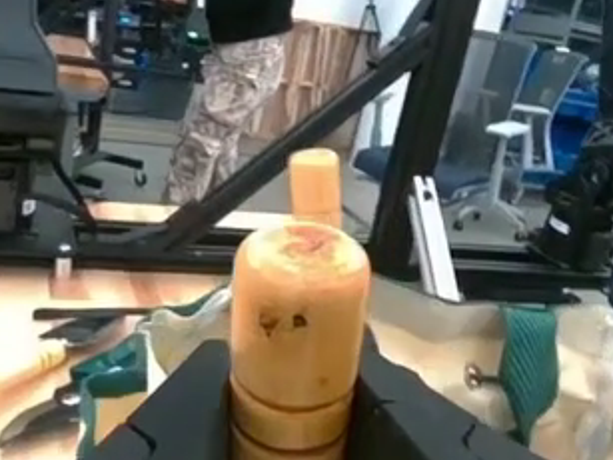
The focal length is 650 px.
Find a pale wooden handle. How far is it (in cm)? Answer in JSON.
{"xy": [314, 163], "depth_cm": 23.4}
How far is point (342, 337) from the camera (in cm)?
8.4
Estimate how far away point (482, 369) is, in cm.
23.4
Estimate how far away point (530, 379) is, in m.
0.230
